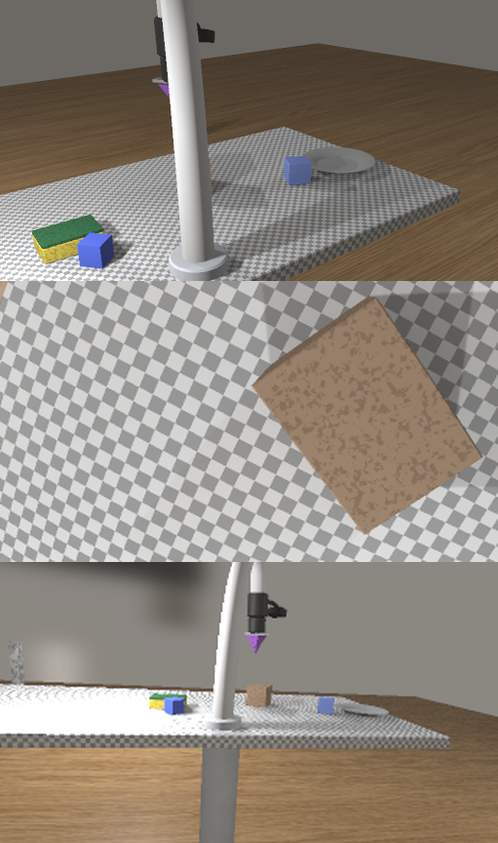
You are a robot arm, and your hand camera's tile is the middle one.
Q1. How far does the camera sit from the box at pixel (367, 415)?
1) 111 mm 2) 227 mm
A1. 2) 227 mm

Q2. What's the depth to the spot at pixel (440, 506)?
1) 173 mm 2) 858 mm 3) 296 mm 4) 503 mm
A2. 3) 296 mm

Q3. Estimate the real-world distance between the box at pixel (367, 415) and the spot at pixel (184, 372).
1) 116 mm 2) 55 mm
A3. 1) 116 mm

